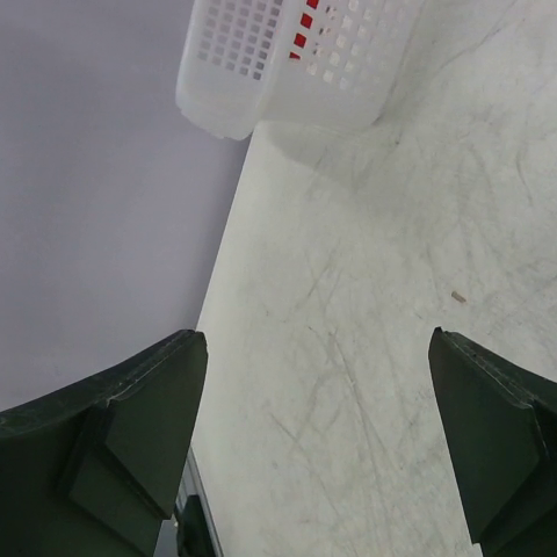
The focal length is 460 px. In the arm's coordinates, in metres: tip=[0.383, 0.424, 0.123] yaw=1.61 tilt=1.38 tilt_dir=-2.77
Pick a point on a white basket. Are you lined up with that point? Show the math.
White basket: at (298, 60)
Where the gripper would land if it went straight down: (526, 360)
Gap right in the picture ≈ -0.055 m
Gap up in the picture ≈ 0.170 m
Picture right, in the arm's axes = (cos(yaw), sin(yaw)) = (cos(1.61), sin(1.61)) = (-0.039, 0.999)
Picture up, in the arm's axes = (-sin(yaw), cos(yaw)) = (-0.999, -0.039)
Move = gap right × picture right + gap up × picture up = -0.055 × (-0.039, 0.999) + 0.170 × (-0.999, -0.039) = (-0.168, -0.062) m
Target = tip + move = (0.383, 0.424) + (-0.168, -0.062) = (0.215, 0.362) m
Length of the move = √((-0.168)² + (-0.062)²) = 0.179 m
Lined up (within 0.02 m)? 0.179 ≥ 0.02, so no
